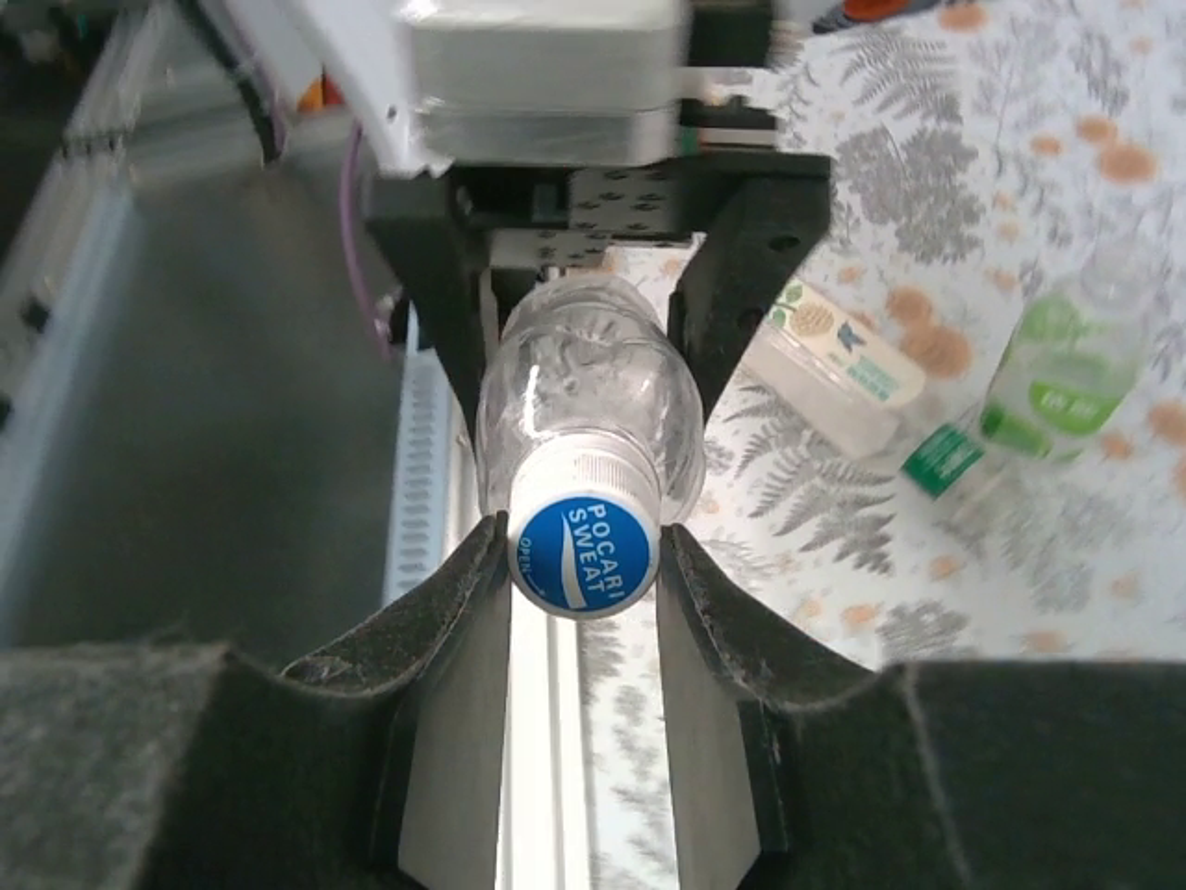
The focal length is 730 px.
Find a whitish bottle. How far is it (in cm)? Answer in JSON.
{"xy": [838, 368], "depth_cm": 43.4}
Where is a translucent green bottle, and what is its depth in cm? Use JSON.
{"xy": [1066, 362], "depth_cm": 35.4}
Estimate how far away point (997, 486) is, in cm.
40.2
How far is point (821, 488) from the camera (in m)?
0.466
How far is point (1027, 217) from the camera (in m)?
0.532
